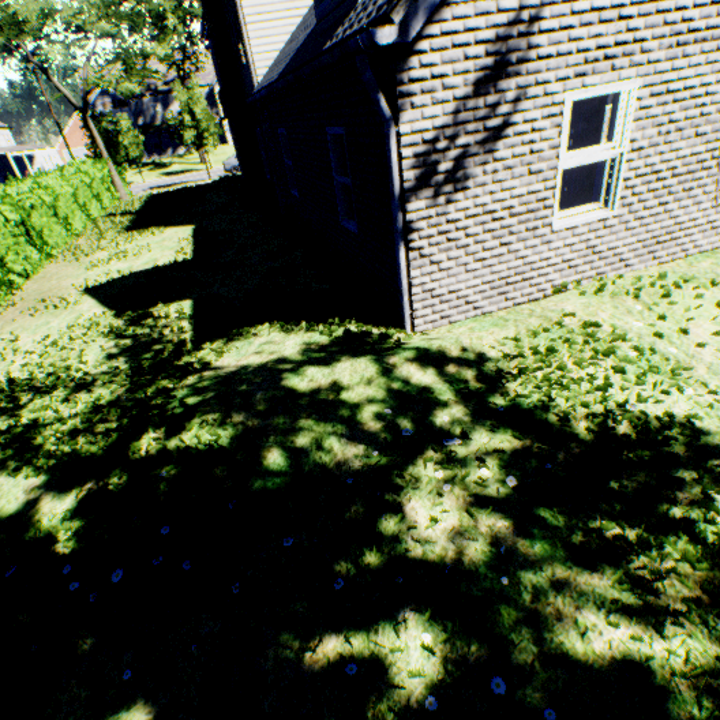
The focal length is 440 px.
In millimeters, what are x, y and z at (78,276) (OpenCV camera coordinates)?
(-8099, -2392, 12378)

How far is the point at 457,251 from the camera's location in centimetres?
582

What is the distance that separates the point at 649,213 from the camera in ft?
21.5

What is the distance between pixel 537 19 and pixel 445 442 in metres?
4.60

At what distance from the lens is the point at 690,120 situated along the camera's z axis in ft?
20.0

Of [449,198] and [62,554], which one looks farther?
[449,198]

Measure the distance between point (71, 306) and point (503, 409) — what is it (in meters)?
10.1

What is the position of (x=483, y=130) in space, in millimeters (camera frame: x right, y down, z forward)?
(1418, -2641, 5245)

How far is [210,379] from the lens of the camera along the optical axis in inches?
222

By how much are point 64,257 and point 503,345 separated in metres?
15.5

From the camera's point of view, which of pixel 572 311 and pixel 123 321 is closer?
pixel 572 311

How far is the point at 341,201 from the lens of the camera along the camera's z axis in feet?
26.4

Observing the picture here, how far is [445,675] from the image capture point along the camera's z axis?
2553 mm

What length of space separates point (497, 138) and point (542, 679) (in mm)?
5318

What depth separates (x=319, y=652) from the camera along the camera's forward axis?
2737 millimetres

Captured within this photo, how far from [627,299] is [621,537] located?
11.8 feet

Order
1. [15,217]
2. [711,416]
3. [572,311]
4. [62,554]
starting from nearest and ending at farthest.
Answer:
1. [62,554]
2. [711,416]
3. [572,311]
4. [15,217]

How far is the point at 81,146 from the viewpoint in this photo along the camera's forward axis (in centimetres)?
7088

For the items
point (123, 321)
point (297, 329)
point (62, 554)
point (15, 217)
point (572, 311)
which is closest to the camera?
point (62, 554)

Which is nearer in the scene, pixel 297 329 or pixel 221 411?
pixel 221 411

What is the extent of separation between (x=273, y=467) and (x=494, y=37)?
197 inches

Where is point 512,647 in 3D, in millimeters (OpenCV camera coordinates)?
(941, 1782, 2653)

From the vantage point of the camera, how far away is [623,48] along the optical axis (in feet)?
17.6
